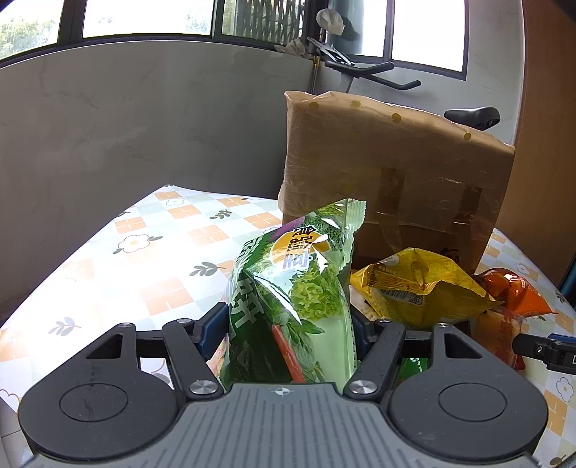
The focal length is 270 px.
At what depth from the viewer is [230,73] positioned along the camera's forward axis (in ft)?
3.75

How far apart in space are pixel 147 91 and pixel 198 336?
114.8cm

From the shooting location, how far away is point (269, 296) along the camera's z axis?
112mm

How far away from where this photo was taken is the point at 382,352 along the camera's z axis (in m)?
0.08

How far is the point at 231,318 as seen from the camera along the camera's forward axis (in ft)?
0.40

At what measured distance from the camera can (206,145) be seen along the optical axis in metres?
1.22

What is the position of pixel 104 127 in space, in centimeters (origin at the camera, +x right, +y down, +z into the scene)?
(-71.0, -42.1, 84.0)

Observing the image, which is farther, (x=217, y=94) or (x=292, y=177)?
(x=217, y=94)

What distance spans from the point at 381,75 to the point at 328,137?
1319 mm

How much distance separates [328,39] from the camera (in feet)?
4.91

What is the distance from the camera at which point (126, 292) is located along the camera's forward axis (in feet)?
1.00

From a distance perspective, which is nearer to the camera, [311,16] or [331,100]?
[331,100]

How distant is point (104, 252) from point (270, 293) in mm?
388

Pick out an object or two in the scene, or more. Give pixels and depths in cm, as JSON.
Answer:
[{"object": "worktop", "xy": [108, 260], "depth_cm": 35.9}, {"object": "green bag", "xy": [296, 300], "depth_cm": 10.9}]

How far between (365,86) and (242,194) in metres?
0.93

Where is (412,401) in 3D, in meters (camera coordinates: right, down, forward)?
(0.029, 0.039, 0.052)

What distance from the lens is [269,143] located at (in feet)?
4.89

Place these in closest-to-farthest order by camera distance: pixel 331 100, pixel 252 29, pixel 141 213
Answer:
pixel 331 100
pixel 141 213
pixel 252 29
